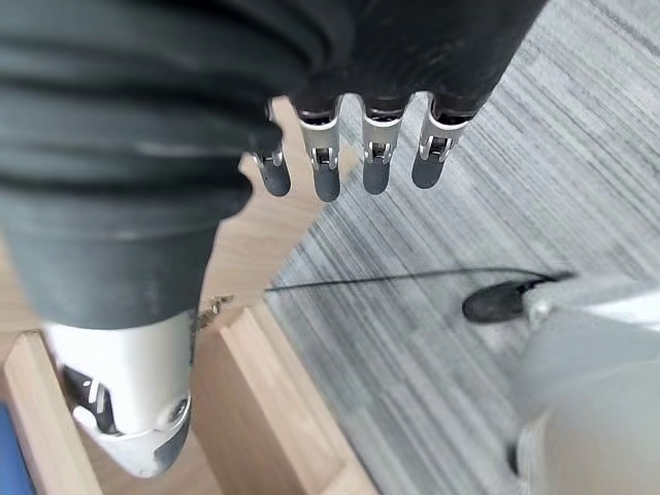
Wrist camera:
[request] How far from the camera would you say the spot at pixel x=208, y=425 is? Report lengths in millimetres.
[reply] Approximately 791 millimetres.
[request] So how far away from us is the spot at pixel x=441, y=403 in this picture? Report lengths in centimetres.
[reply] Roughly 63.1 centimetres from the viewpoint.
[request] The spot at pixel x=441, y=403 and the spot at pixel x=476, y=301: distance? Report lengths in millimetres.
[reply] My estimate is 212 millimetres.
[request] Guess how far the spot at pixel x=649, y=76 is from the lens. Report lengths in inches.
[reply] I'd estimate 19.2 inches.
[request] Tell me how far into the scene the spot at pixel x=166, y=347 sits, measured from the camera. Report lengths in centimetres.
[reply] About 7.1 centimetres.
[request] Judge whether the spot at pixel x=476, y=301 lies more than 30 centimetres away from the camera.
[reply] yes
